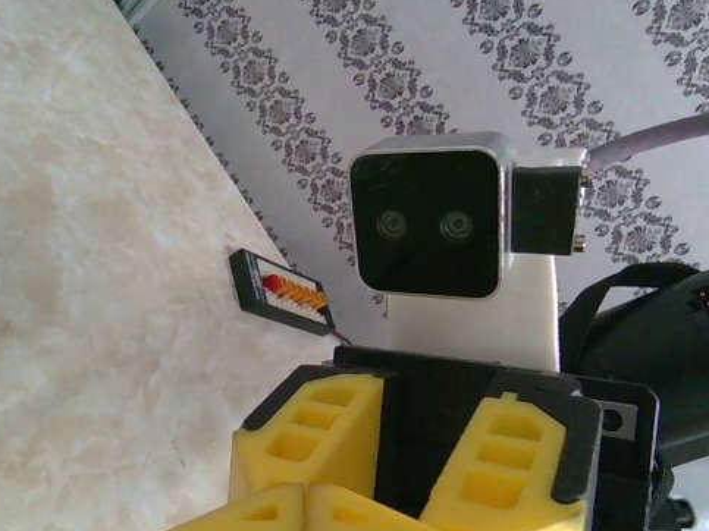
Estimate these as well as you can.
- Give me the range from the camera to the spot at pixel (336, 257). [centimetres] Digits only.
= 76.3
- Give me the range from the camera to the spot at pixel (257, 173). [centimetres] Digits only.
= 76.6
- Give me the range from the camera to the spot at pixel (608, 204). [centimetres] Digits only.
= 66.3
- Give me the range from the camera to the spot at pixel (427, 371). [centimetres] Digits only.
= 16.6
- Give me the range from the camera to the spot at pixel (689, 358). [centimetres] Digits only.
= 21.0
- Give me the range from the camera to the spot at pixel (336, 118). [centimetres] Digits only.
= 72.3
